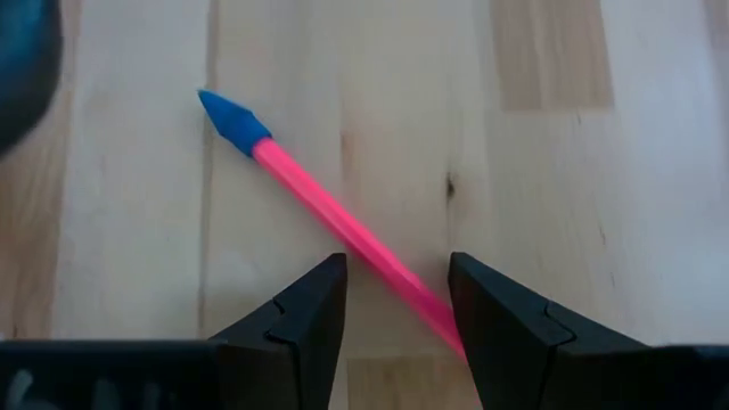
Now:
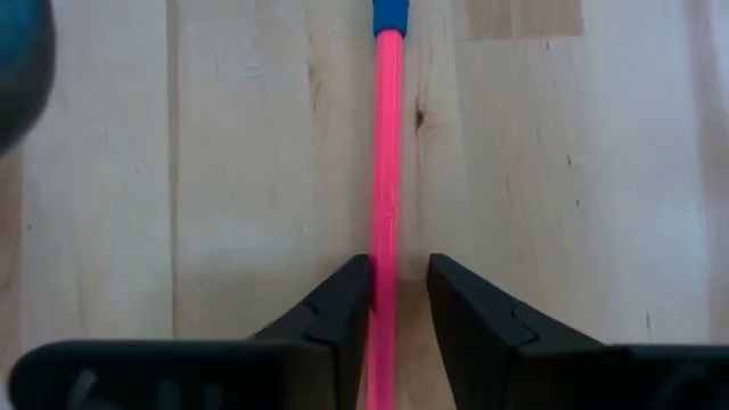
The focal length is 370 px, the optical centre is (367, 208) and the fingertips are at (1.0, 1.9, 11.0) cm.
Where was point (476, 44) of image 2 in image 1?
[506, 115]
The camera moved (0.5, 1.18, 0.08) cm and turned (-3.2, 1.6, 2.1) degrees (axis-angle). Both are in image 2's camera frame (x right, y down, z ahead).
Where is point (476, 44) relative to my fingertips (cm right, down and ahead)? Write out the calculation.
Match in image 1: (506, 115)
Lens distortion: small
With the camera's turn undone = (506, 115) rotated by (3.2, -1.6, -2.1) degrees = (493, 89)
Parallax in y = 89 − 44 = 45 px
Pixels from centre = 89 − 208 = -119 px
Depth = (focal length × move down − pixels from centre × move ahead) ÷ parallax = (370 × 1.18 − (-119) × 0.08) ÷ 45 = (436.6 − (-9.52)) ÷ 45 = 446.12 ÷ 45 = 9.9 cm
Right of the camera = (x − centre x) × depth ÷ focal length = (476 − 367) × 9.9 ÷ 370 = 2.9 cm
Down from the camera = (y − centre y) × depth ÷ focal length = (44 − 208) × 9.9 ÷ 370 = -4.4 cm
Offset = (right, down, depth) − fingertips = (2.9, -4.4, 9.9) − (1.0, 1.9, 11.0) = (1.9, -6.3, -1.1) cm
Between the fingers? no
